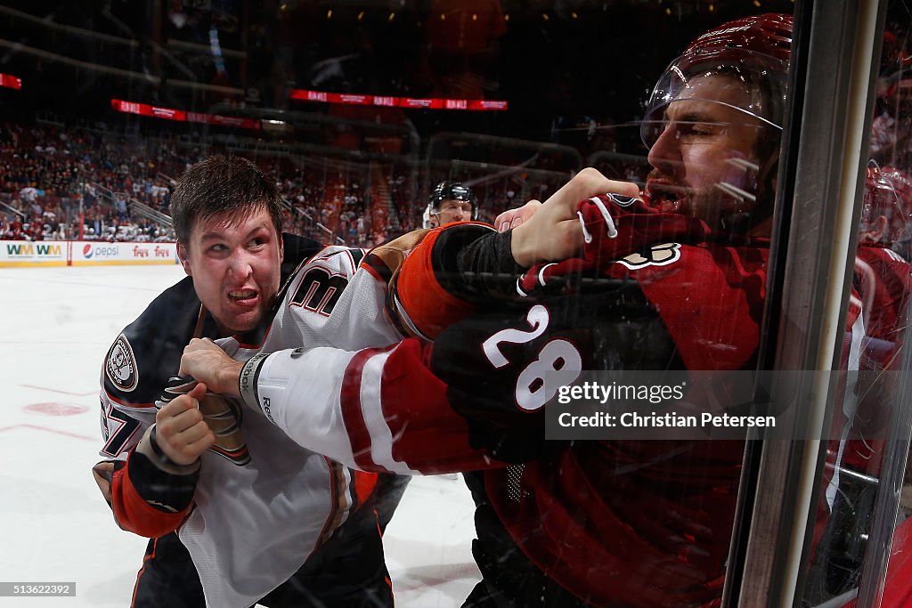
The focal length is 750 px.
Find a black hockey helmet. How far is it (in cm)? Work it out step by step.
Location: (451, 195)
Opposite edges: (427, 198), (476, 196)
Size in the image = √((476 - 427)² + (198 - 196)²) = 49 px
True size ≈ 22.0 cm
Distance = focal length · true size / size in the image = 750 · 22.0 / 49 = 336.7 cm
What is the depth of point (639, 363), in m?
3.096
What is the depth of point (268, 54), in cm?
349.3
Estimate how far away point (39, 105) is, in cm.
363.0
